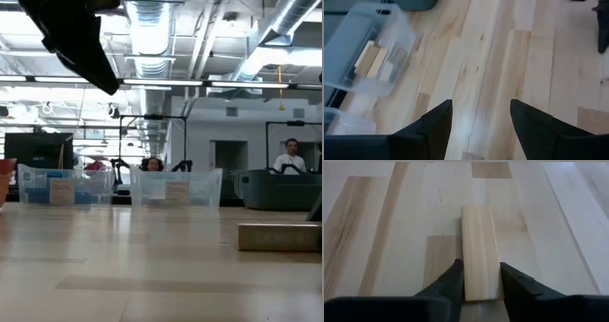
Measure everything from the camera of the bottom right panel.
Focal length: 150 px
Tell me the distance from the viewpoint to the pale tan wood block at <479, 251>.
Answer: Estimated at 10.2 cm.
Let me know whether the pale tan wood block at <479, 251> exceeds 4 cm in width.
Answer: no
